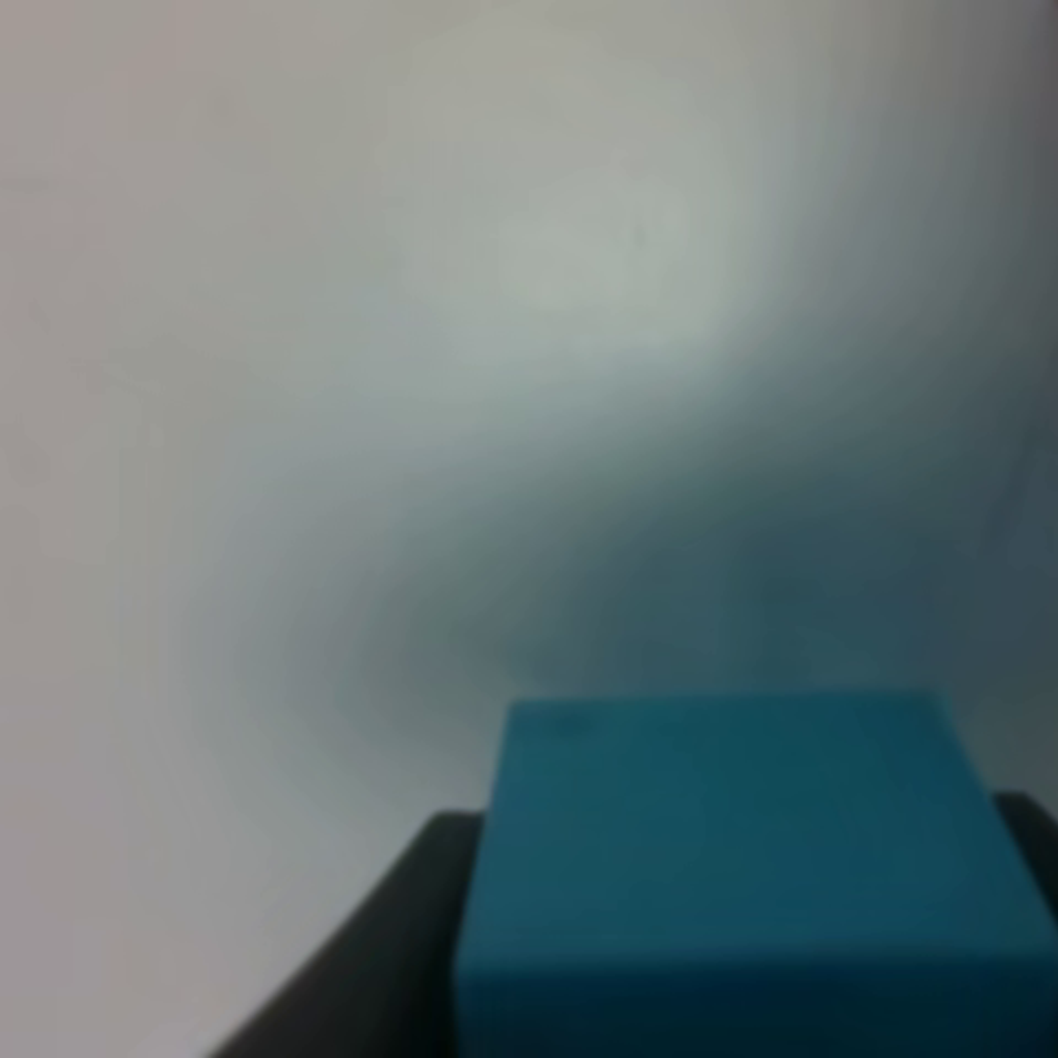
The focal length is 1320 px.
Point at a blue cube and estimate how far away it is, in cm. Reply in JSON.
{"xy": [717, 876], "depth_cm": 9.8}
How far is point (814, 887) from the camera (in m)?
0.10
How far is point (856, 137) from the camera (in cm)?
13.7
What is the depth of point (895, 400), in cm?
14.3
